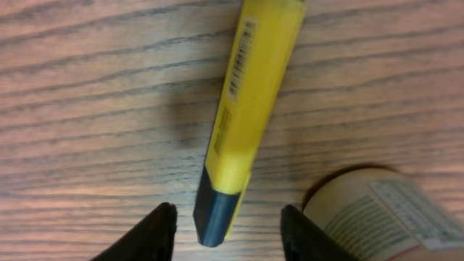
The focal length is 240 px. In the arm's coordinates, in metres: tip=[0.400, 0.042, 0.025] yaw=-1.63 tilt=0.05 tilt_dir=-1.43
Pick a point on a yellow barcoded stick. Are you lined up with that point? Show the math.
Yellow barcoded stick: at (271, 17)
Going straight down, the gripper lands at: (229, 210)
Offset right in the image ≈ 0.013 m
Offset up in the image ≈ 0.073 m
Image right, in the arm's axes = (cos(yaw), sin(yaw)) = (cos(-1.63), sin(-1.63)) = (-0.059, -0.998)
Image up, in the arm's axes = (-sin(yaw), cos(yaw)) = (0.998, -0.059)
Move = offset right × image right + offset up × image up = 0.013 × (-0.059, -0.998) + 0.073 × (0.998, -0.059) = (0.072, -0.017) m
New position = tip + move = (0.400, 0.042) + (0.072, -0.017) = (0.472, 0.025) m
Length of the move = √(0.072² + (-0.017)²) = 0.074 m
Lined up (within 0.02 m)? 0.074 ≥ 0.02, so no
